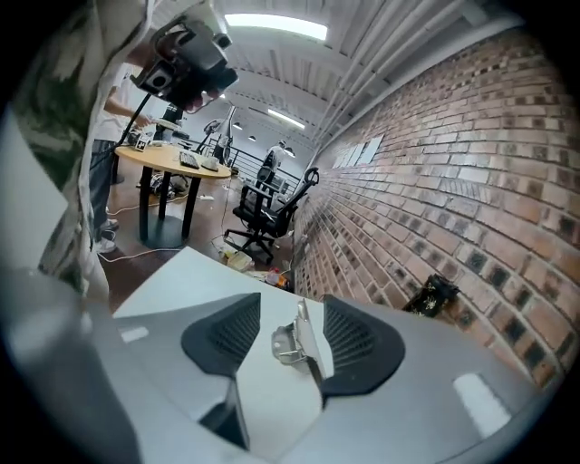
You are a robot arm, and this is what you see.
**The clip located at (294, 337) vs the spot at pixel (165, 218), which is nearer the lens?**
The clip located at (294, 337).

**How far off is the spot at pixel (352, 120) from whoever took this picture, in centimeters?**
Approx. 211.6 centimeters.

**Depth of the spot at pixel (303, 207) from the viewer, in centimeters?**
Approx. 280.0 centimeters.

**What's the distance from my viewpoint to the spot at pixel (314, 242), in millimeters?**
Approx. 1343 millimeters.

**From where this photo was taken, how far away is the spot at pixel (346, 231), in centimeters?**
Approx. 86.3 centimeters.

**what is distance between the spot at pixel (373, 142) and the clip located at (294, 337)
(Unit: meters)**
Approx. 1.399 meters.

